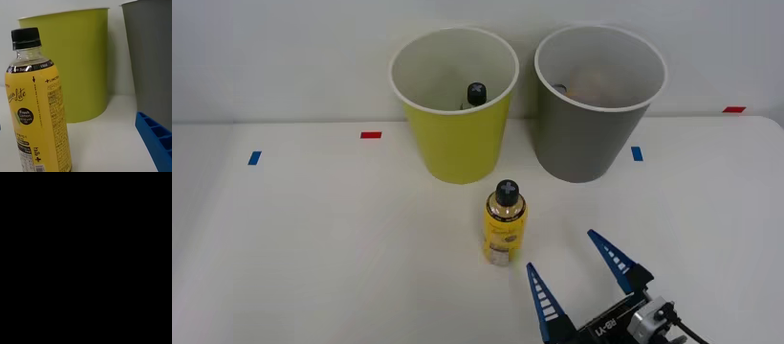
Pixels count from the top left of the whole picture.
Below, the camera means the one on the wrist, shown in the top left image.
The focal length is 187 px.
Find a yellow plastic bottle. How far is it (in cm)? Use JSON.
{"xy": [39, 122], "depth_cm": 19.8}
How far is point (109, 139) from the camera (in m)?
0.329
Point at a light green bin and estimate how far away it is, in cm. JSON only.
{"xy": [76, 60], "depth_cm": 36.0}
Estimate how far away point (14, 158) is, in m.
0.308
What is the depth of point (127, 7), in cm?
29.8
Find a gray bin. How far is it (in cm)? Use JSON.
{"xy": [157, 60], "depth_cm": 27.6}
